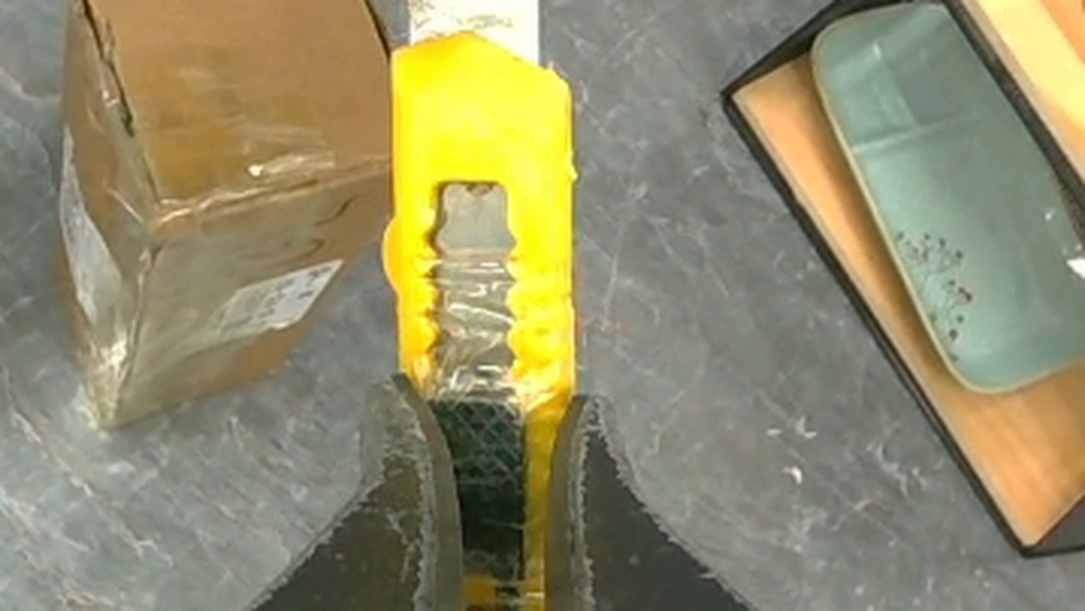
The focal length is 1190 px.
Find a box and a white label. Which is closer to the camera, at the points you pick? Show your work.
Box: pixel (222, 189), depth ≈ 28.2 cm
White label: pixel (270, 307), depth ≈ 38.2 cm
Compare the depths: 28.2 < 38.2
Answer: box
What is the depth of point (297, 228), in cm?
31.4
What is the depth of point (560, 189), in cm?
14.3
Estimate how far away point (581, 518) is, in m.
0.100
